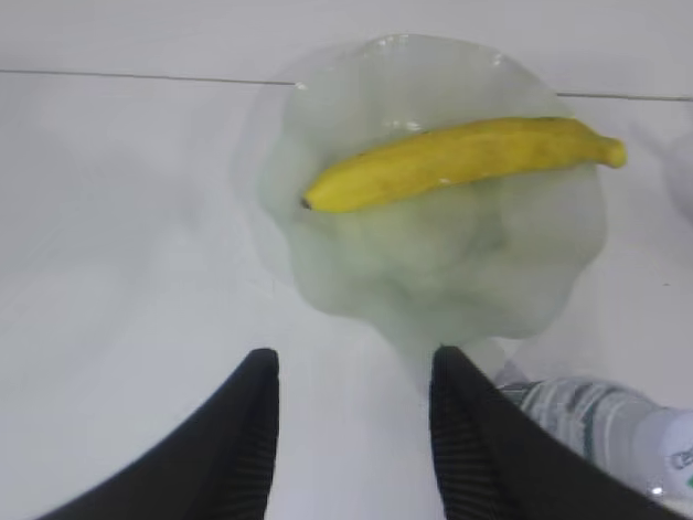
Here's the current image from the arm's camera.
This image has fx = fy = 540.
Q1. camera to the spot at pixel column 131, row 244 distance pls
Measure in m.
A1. 0.374 metres

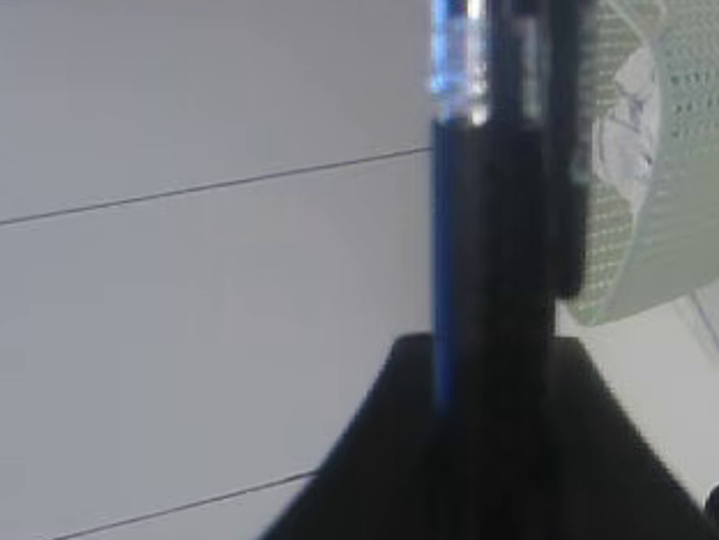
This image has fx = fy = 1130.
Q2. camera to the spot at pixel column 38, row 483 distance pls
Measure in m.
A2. 1.191 metres

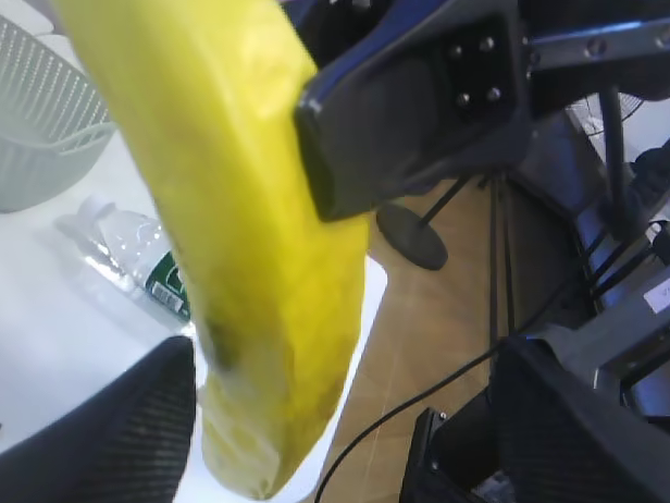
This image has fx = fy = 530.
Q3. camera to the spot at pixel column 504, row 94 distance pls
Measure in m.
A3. 0.132 metres

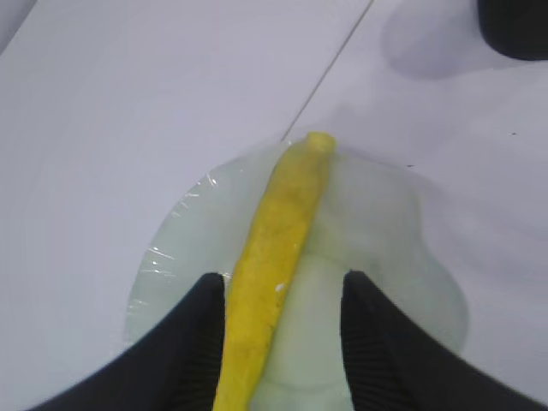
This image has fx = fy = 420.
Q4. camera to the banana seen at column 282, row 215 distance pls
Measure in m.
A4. 0.267 metres

